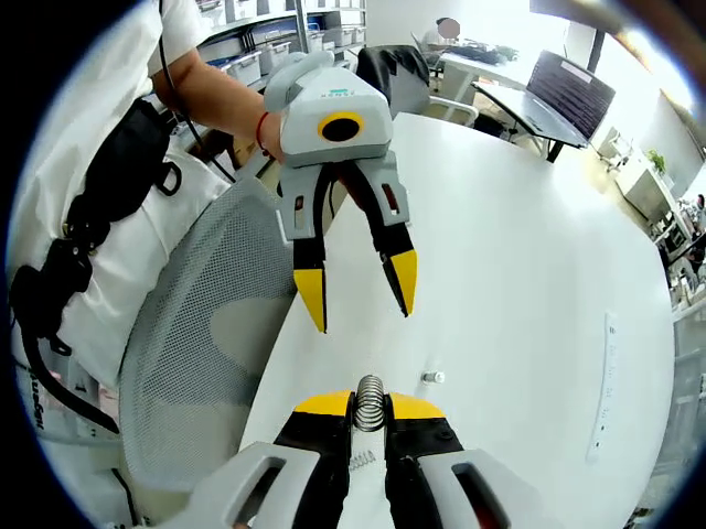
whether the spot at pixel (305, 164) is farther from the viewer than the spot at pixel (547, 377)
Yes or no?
No.
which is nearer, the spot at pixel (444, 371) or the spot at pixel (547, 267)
The spot at pixel (444, 371) is the nearer one.
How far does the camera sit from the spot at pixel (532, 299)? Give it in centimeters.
Somewhere near 30.0 centimetres.
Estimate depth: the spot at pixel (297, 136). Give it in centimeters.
I'd estimate 11.8 centimetres.
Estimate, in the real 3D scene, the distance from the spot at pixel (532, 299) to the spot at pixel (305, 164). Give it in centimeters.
Looks like 36.1 centimetres.
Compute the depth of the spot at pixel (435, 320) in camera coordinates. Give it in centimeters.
Depth: 29.7 centimetres.
